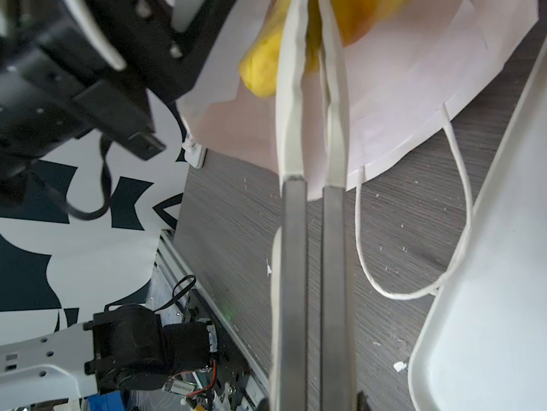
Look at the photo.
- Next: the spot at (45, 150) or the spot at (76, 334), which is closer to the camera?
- the spot at (45, 150)
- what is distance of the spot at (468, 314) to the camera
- roughly 0.185 meters
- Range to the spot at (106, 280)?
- roughly 0.679 meters
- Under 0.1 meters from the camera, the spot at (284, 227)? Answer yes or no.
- yes
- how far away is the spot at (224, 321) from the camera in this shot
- roughly 0.442 meters
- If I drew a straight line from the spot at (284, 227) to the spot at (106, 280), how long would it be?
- roughly 0.699 meters
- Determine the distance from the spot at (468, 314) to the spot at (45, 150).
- roughly 0.264 meters
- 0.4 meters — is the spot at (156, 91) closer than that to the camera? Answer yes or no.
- yes
